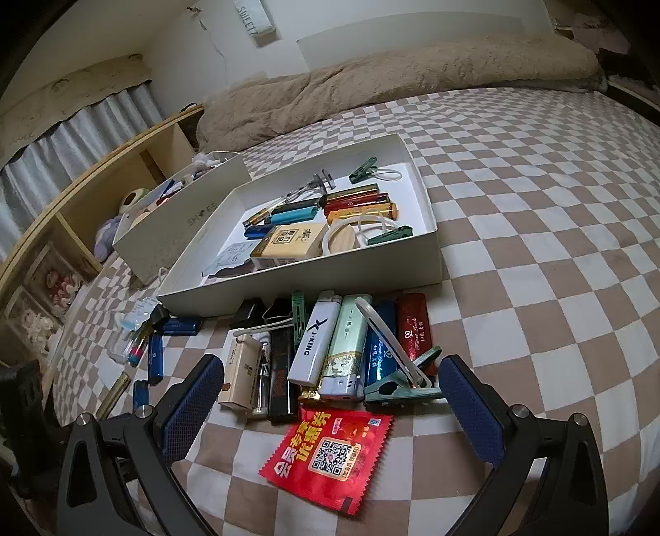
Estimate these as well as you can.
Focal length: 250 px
1. between the spot at pixel (477, 406) and the spot at pixel (199, 135) which is further from camera
Format: JSON
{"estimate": "spot at pixel (199, 135)"}
2. Let me know the depth of the spot at pixel (268, 129). Measure in inches. Format: JSON
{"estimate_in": 33.6}
3. Estimate how far the spot at pixel (268, 129) lies from the spot at pixel (477, 406) in the physical scene. Measure in inches. Format: JSON
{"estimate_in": 41.9}
4. From the camera, how far is the spot at pixel (438, 155) in inches? Format: JSON
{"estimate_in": 13.5}
5. When you look at this picture and think about how far things are from the camera, which would you say is nearer, the spot at pixel (445, 168) or the spot at pixel (365, 452)? Format: JSON
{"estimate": "spot at pixel (365, 452)"}
6. the spot at pixel (288, 489) further than 3 in from cam
Format: JSON
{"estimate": true}
